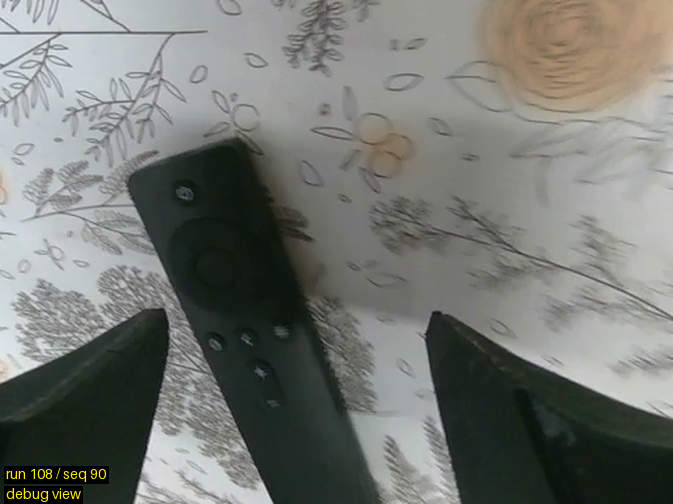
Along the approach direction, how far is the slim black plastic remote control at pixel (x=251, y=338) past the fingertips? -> ~9 mm
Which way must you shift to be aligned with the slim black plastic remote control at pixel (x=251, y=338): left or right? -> Left
